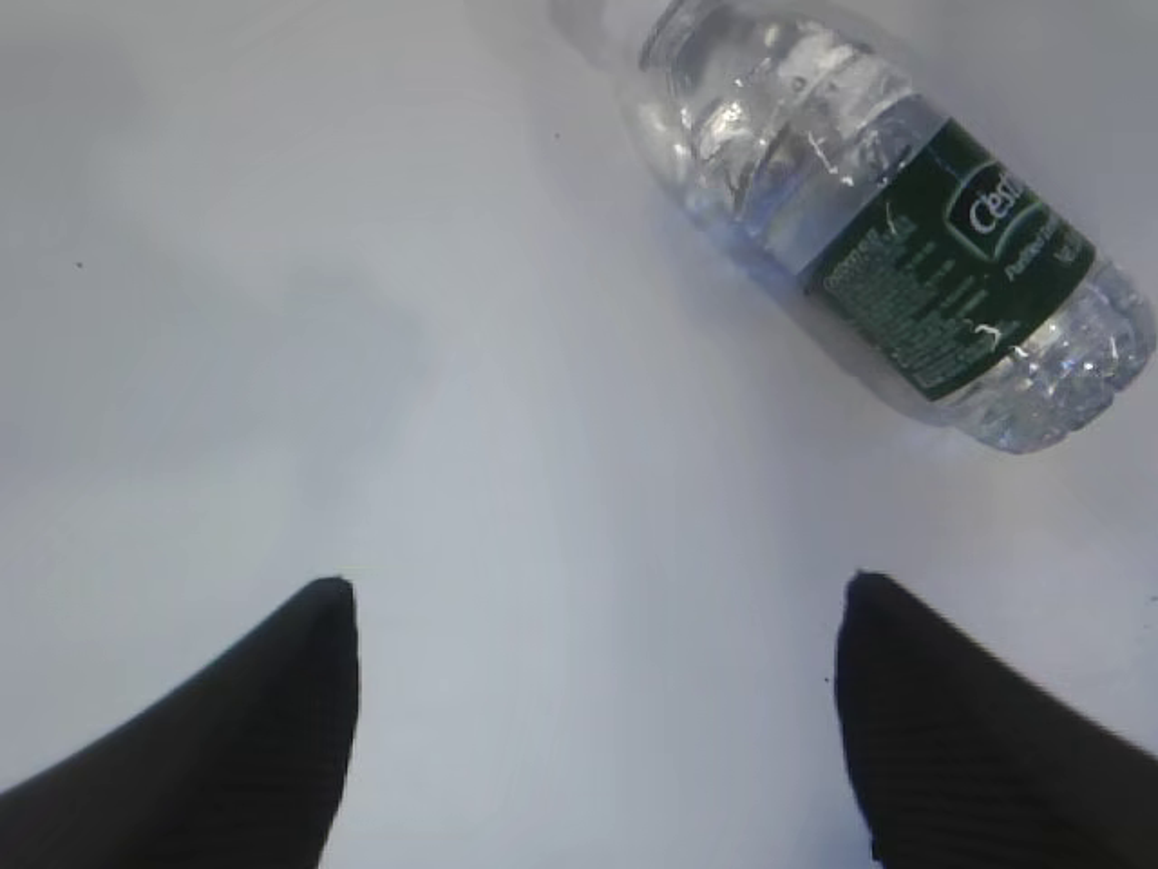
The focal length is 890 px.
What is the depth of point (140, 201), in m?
0.295
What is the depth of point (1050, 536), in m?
0.284
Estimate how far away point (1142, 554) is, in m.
0.283
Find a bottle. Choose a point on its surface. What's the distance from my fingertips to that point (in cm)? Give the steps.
Where the fingertips would meet: at (595, 639), depth ≈ 12.0 cm
Bottle: at (889, 236), depth ≈ 23.3 cm
Forward = object depth - fingertip depth = 23.3 - 12.0 = 11.3 cm
Right of the fingertips ≈ 7.9 cm
Down from the fingertips ≈ -7.6 cm
Total distance = √(forward² + right² + down²) = √(11.3² + 7.9² + (-7.6)²) = 15.7 cm
